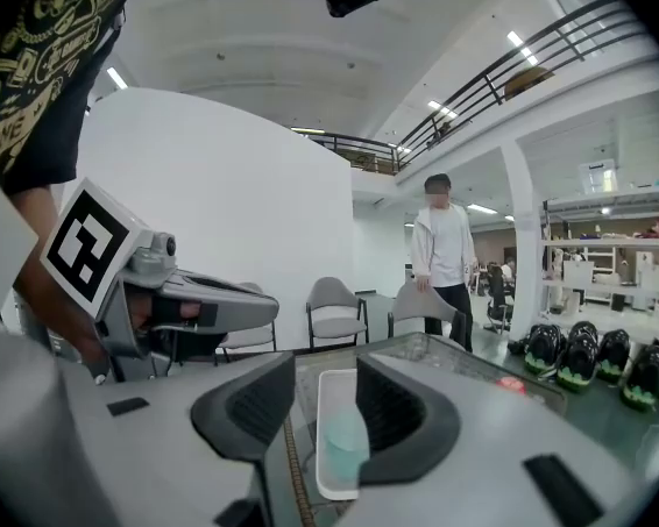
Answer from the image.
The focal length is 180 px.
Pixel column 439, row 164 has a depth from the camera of 2.38m.
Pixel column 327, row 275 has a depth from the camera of 1.67m.
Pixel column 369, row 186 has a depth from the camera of 3.48m.
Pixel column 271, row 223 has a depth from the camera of 1.44m.
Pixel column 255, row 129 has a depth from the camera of 1.30m.
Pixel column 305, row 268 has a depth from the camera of 1.58m.
